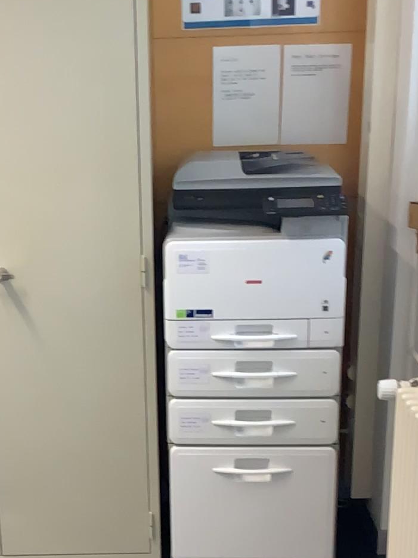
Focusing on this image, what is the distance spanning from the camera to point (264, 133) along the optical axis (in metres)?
3.13

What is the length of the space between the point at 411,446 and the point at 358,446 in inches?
34.3

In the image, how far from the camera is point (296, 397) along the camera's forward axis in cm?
270

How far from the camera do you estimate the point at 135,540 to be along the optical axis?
287 cm

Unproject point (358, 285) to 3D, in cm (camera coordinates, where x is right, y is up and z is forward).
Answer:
(46, -2, 302)

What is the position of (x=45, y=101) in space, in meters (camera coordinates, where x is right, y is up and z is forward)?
(-0.44, 0.47, 2.58)

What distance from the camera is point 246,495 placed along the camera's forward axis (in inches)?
109

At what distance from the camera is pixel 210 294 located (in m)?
2.65

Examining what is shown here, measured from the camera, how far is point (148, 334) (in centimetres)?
280

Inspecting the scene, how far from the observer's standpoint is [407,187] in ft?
9.29

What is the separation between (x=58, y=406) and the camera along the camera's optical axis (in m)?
2.77

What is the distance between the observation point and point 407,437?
2279 mm

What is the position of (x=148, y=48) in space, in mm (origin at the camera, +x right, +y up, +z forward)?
(-192, 712, 3046)

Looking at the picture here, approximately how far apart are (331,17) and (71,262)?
44.2 inches
